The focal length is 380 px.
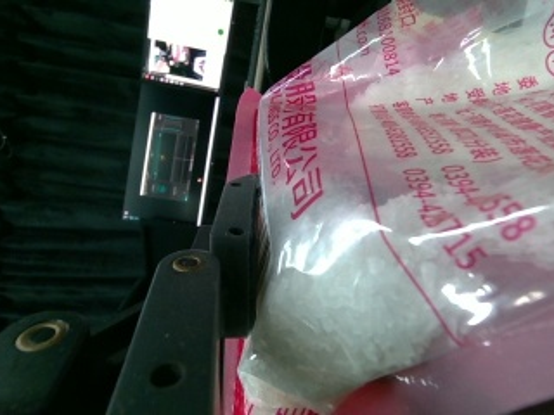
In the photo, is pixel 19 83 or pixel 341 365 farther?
pixel 19 83

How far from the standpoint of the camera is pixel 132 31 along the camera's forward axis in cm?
193.3

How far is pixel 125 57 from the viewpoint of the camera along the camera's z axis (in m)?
1.950

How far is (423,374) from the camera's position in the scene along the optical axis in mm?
71

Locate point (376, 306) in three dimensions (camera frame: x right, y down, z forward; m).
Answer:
(0.019, 0.019, 0.070)

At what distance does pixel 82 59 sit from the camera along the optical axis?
1.938 meters

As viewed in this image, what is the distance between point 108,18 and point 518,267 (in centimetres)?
228.3

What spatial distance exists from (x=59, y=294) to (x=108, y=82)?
3.937 feet

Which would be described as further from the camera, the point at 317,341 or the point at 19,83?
the point at 19,83

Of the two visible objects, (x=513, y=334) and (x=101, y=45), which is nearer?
(x=513, y=334)

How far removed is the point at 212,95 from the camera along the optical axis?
1.691 m

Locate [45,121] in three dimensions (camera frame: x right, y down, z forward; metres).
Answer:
(-1.217, -0.451, 1.968)

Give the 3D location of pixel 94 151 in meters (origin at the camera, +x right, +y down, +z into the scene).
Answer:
(-0.971, -0.299, 1.993)

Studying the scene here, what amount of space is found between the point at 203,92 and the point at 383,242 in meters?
1.736

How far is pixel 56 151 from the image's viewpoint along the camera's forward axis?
1987 millimetres

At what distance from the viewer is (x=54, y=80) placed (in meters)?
1.944

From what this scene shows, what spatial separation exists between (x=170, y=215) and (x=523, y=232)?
5.703 ft

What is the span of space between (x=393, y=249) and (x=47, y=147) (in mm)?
2302

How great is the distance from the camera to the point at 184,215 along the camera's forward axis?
1.724 metres

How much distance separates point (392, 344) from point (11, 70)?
2442mm

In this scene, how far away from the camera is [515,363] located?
2.47 inches
